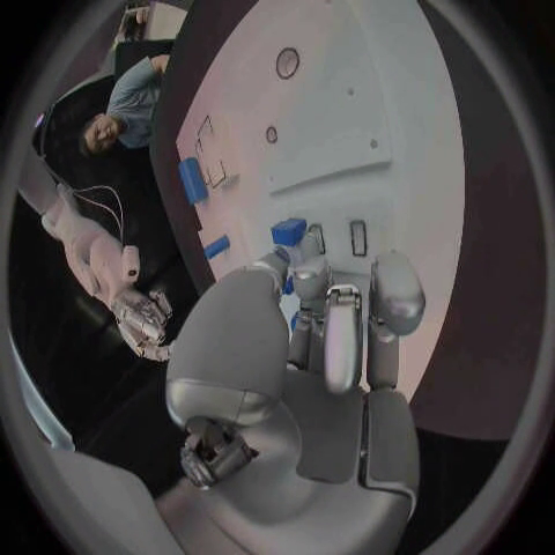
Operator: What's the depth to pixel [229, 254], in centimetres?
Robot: around 26.0 centimetres
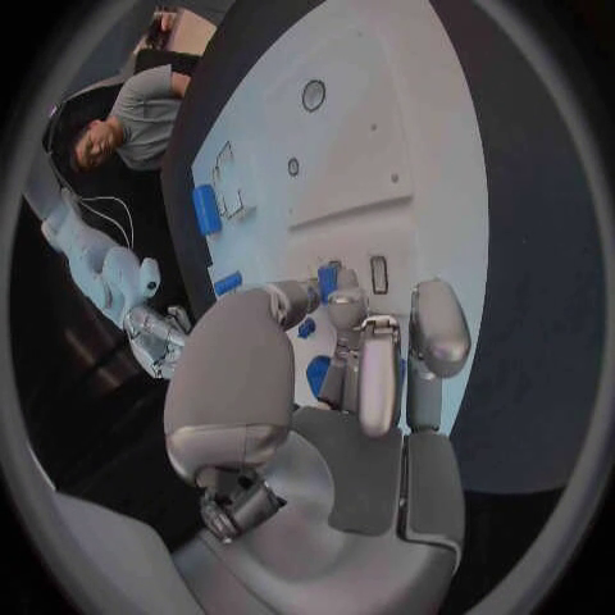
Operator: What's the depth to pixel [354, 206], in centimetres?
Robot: around 11.4 centimetres
